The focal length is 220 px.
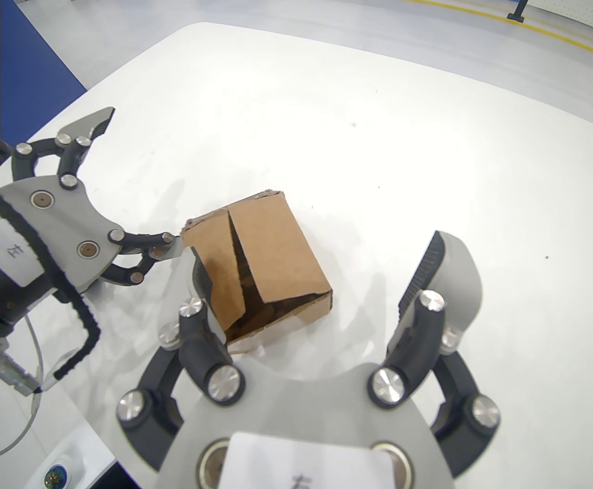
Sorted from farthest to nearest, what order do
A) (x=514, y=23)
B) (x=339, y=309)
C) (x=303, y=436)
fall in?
(x=514, y=23) → (x=339, y=309) → (x=303, y=436)

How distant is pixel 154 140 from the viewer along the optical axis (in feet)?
1.03

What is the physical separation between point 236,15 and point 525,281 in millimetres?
3290

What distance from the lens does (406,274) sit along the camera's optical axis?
20.3 cm

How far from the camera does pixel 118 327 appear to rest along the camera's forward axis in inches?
7.78

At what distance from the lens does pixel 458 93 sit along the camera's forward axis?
31.4 cm

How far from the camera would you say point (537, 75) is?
140.2 cm

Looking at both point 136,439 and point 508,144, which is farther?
point 508,144

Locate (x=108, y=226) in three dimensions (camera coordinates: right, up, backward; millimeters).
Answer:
(-128, 5, -140)

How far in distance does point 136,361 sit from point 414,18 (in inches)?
114.01

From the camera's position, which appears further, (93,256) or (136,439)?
(93,256)

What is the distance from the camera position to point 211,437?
0.05 meters

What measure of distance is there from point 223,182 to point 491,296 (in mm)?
296

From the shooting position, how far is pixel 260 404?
5.4cm

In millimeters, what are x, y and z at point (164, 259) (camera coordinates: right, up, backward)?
(-110, -20, -174)

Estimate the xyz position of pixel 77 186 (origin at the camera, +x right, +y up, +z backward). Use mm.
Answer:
(-144, 30, -131)

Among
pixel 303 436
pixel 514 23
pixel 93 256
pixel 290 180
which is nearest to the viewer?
pixel 303 436

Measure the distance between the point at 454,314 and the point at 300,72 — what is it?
16.55 inches

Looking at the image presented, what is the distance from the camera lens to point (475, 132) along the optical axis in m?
0.28

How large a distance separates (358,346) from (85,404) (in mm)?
242

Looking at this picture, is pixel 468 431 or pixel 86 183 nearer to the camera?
pixel 468 431

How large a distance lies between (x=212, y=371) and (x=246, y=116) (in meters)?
0.34

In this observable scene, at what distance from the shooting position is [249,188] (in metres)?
0.26
